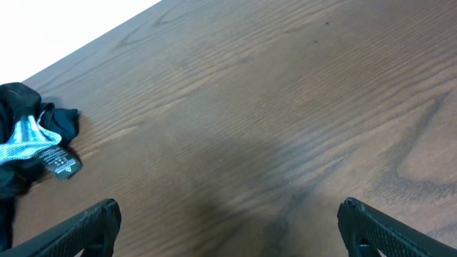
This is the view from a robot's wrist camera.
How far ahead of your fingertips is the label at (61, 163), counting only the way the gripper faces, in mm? ~167 mm
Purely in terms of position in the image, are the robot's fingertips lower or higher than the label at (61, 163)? Lower
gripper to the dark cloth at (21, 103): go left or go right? Left
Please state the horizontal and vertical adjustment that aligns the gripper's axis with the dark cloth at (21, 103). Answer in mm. Left: 289 mm and down: 36 mm
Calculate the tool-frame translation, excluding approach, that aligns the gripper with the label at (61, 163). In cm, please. Left: 21.1 cm and down: 9.3 cm
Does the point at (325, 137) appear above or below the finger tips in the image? Above
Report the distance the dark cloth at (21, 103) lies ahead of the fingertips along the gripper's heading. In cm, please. ~23.0 cm
